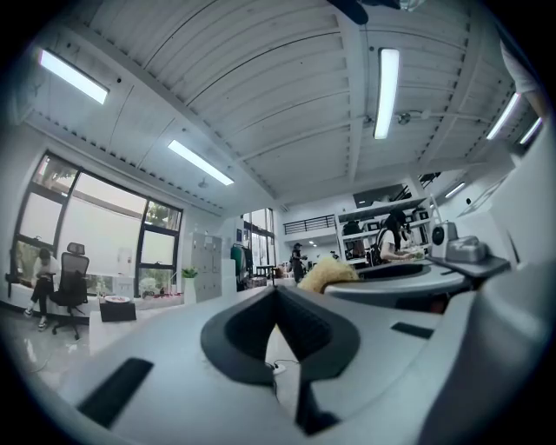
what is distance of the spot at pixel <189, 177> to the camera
Close to 2.47 meters.
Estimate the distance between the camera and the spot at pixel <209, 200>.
It's roughly 3.53 meters from the lens.
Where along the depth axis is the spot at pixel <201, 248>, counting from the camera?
Roughly 2.78 meters.
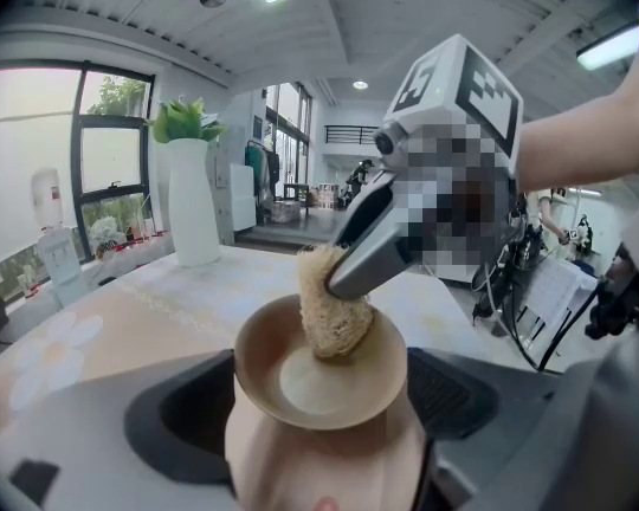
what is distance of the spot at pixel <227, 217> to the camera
Close to 2.49 meters.
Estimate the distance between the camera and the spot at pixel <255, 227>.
It's roughly 3.10 meters from the lens.
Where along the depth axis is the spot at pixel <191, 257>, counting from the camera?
Roughly 0.30 meters.
